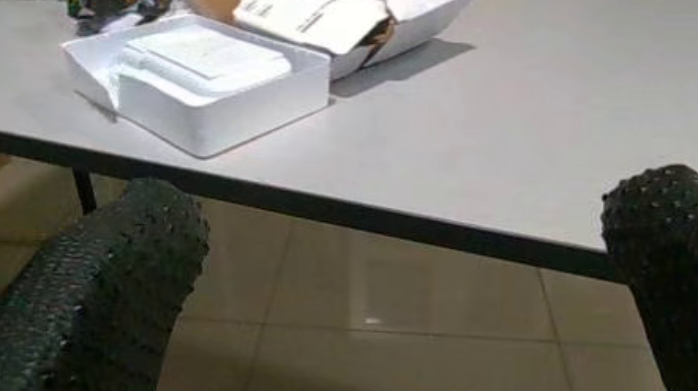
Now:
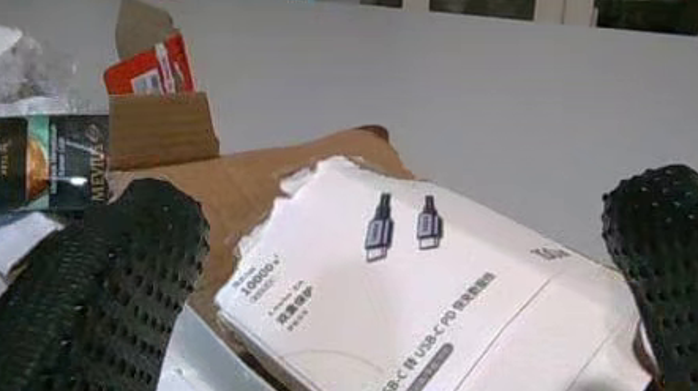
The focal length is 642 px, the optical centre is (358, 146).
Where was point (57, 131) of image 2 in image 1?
out of view
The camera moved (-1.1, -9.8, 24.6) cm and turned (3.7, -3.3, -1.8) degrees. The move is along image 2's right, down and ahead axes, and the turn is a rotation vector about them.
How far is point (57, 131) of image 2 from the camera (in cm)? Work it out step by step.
Same point in image 1: out of view, so can't triangulate
Depth by eye ≈ 26.8 cm
